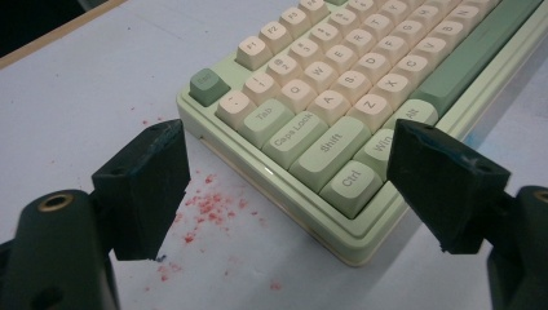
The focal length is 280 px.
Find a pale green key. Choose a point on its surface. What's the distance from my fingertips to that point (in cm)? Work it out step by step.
Where the fingertips would meet: pixel (286, 143), depth ≈ 10.8 cm
Pale green key: pixel (326, 156), depth ≈ 12.6 cm
Forward = object depth - fingertip depth = 12.6 - 10.8 = 1.8 cm
Right of the fingertips ≈ 1.9 cm
Down from the fingertips ≈ 0.5 cm
Straight-line distance = √(forward² + right² + down²) = √(1.8² + 1.9² + 0.5²) = 2.7 cm
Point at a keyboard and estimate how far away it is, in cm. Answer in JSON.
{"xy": [358, 63], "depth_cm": 15.8}
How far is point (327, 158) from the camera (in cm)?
12.6
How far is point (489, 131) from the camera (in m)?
0.151
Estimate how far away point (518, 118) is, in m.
0.152
